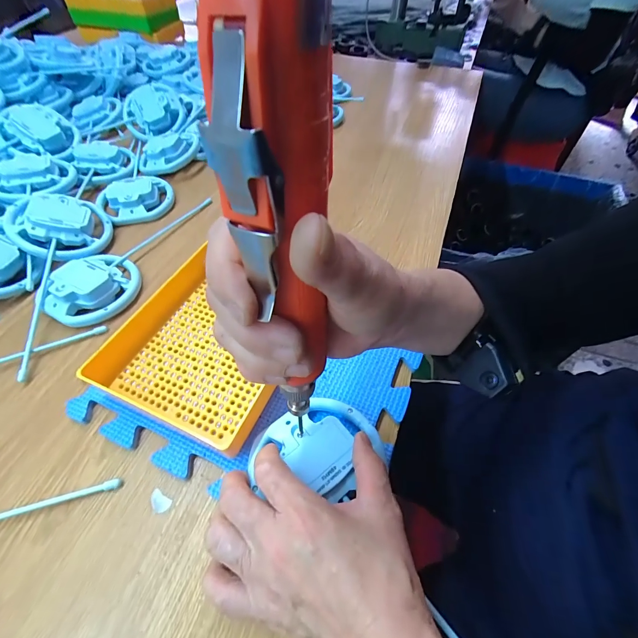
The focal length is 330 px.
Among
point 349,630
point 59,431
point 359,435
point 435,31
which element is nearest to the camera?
point 349,630

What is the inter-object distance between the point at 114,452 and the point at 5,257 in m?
0.268

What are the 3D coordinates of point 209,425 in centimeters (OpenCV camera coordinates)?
(-8.9, 8.7, 27.0)

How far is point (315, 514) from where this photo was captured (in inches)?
7.18

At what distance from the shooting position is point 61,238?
15.63 inches

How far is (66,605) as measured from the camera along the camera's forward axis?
220 mm

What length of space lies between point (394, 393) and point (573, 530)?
6.22 inches

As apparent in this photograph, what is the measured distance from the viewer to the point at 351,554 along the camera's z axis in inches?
6.79

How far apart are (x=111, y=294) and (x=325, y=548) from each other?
0.343 metres

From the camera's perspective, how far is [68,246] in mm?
402

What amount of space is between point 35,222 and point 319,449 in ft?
1.368

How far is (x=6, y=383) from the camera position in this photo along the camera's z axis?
1.043ft

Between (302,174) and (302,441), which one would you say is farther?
(302,441)

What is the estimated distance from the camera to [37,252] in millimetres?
386

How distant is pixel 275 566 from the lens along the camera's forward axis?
0.583ft

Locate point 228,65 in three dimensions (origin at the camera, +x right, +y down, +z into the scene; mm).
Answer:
(-23, -63, 82)

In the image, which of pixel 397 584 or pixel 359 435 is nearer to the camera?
pixel 397 584

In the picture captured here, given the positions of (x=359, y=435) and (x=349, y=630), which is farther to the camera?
(x=359, y=435)

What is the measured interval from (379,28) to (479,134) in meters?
0.479

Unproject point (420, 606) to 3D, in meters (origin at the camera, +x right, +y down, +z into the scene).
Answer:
(0.050, 0.142, 0.163)

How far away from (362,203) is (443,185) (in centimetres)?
14.7

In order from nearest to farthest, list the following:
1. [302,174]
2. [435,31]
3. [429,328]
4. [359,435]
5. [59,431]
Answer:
[302,174]
[429,328]
[359,435]
[59,431]
[435,31]

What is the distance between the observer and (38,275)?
0.383m
